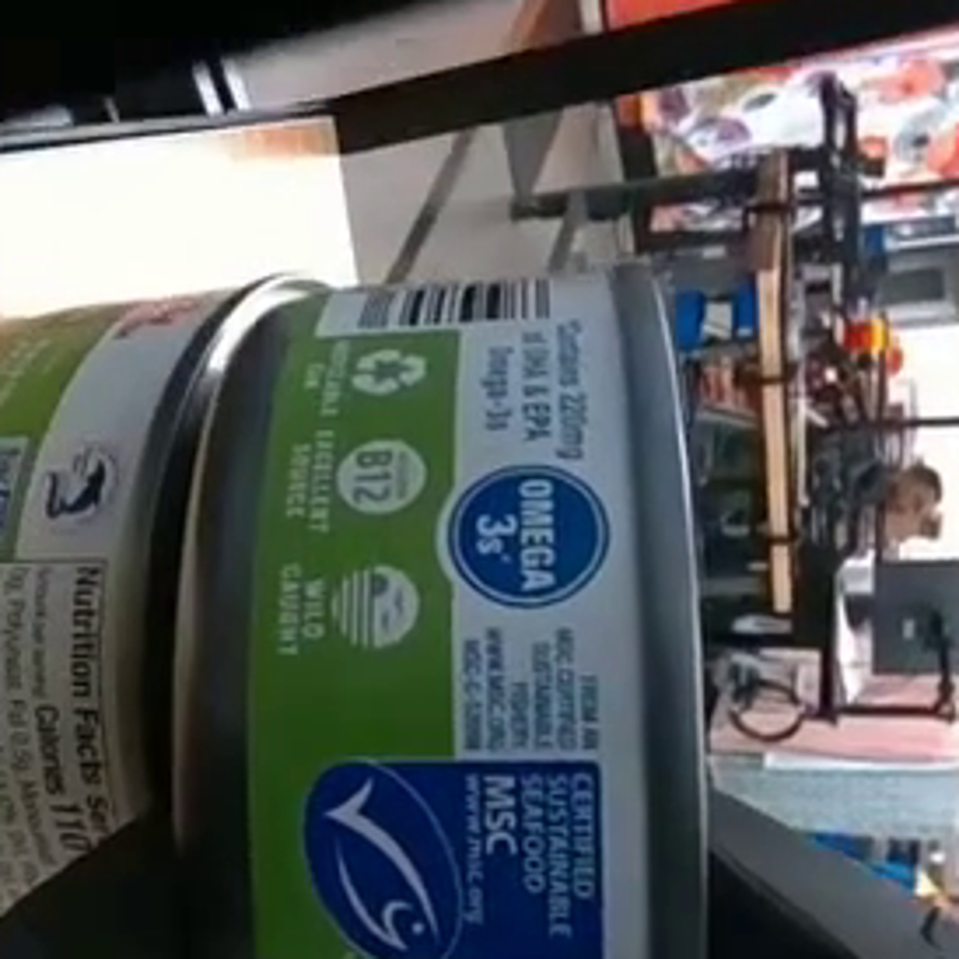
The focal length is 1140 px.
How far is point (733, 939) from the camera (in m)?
0.08
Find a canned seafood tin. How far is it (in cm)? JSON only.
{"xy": [435, 649], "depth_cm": 8.4}
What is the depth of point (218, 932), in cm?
8.7
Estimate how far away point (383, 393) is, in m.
0.10
